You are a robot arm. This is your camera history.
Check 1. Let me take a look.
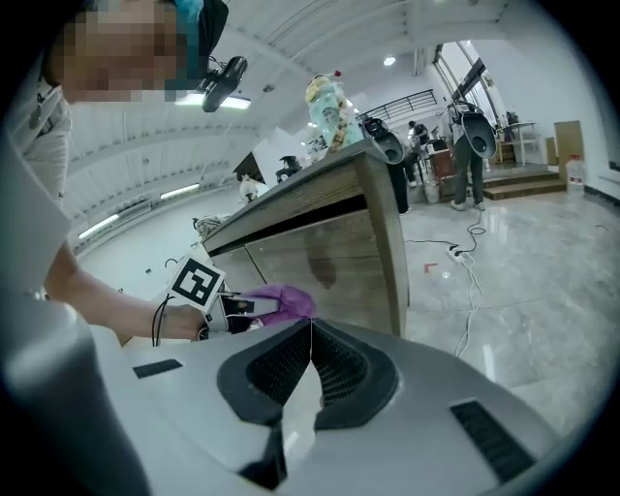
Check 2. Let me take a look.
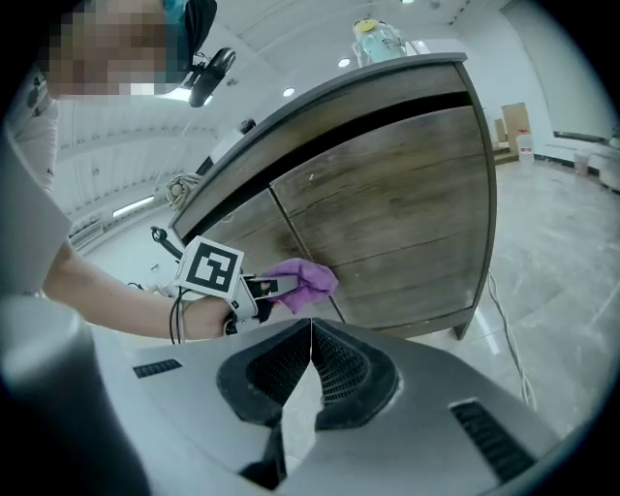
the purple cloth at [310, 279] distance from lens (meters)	0.28
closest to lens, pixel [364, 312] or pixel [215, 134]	pixel [364, 312]
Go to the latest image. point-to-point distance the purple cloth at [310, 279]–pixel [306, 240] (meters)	0.08
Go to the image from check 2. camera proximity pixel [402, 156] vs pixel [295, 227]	pixel [402, 156]
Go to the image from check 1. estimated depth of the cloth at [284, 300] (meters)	0.27
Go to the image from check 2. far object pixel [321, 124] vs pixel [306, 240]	pixel [306, 240]
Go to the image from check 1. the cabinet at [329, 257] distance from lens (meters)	0.28
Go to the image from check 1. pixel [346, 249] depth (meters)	0.25
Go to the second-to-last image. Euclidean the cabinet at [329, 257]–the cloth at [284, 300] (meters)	0.12
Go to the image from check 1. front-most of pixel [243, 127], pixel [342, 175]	pixel [342, 175]
